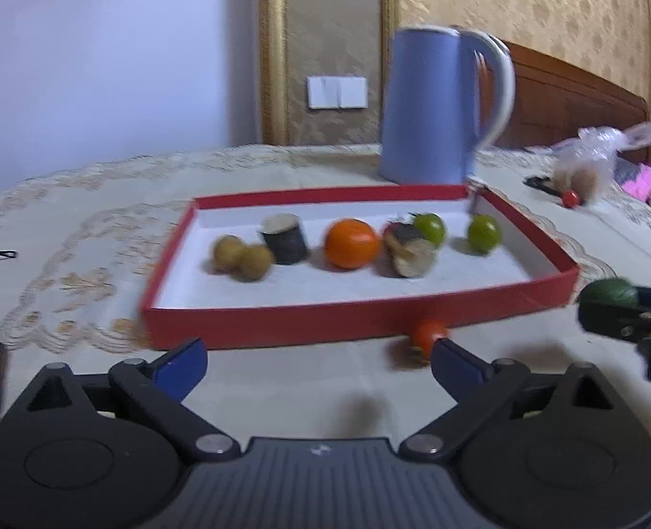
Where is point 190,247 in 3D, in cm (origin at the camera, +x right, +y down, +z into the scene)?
(-12.3, -1.5, 31.3)

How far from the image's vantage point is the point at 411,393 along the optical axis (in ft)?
0.60

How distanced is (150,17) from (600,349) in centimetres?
112.6

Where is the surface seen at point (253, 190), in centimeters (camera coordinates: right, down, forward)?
(-9.7, -9.9, 46.7)

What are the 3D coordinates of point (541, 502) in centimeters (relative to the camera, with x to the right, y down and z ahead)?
(3.5, 3.9, 4.1)

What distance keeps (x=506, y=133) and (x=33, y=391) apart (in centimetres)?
133.1

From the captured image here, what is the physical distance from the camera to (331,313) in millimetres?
203

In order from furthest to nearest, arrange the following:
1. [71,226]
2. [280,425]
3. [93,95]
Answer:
[93,95] → [71,226] → [280,425]

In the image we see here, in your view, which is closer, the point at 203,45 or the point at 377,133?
the point at 203,45

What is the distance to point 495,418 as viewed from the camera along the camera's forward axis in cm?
7.0

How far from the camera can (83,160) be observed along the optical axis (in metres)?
0.83

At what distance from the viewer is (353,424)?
0.17 m

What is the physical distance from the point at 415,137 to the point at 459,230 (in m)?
0.17

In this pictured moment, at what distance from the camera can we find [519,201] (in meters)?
0.45

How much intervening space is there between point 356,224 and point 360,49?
2.709ft

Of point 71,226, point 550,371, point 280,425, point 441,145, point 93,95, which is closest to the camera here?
point 280,425

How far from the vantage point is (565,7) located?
3.385 ft

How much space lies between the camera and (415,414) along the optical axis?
171mm

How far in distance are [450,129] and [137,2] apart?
90.0 cm

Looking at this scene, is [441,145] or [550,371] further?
[441,145]

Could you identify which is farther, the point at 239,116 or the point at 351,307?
the point at 239,116

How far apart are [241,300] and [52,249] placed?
0.26 metres

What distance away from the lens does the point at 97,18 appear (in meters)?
0.66
